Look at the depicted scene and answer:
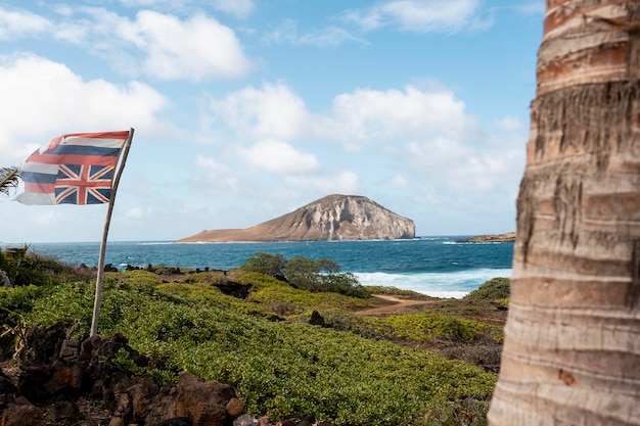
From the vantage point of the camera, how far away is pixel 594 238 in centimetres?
181

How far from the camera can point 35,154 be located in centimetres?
738

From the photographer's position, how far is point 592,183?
184 centimetres

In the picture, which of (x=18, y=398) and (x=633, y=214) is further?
(x=18, y=398)

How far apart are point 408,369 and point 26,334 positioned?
6.37 metres

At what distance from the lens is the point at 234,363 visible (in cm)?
681

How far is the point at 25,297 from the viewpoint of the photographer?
952 centimetres

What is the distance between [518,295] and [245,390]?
15.3 ft

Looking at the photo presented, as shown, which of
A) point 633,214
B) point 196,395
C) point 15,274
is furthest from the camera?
point 15,274

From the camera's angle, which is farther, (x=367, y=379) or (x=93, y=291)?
(x=93, y=291)

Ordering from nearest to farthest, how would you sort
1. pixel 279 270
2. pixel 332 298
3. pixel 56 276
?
1. pixel 56 276
2. pixel 332 298
3. pixel 279 270

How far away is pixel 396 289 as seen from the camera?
32.7m

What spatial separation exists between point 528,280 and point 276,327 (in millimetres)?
10660

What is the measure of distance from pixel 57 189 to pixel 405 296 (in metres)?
25.2

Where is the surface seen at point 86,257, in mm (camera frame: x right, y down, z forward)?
(-34654, 6673, 77375)

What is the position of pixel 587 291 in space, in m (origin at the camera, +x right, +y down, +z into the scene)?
(0.92, 0.27, 1.79)

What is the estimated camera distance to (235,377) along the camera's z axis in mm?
6363

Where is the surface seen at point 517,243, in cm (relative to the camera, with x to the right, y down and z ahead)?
(77, 12, 204)

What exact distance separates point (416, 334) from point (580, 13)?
14.0 metres

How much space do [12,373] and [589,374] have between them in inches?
298

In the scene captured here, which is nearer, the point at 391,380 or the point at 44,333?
the point at 44,333

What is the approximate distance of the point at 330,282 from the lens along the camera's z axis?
2911cm

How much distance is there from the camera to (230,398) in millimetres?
5395
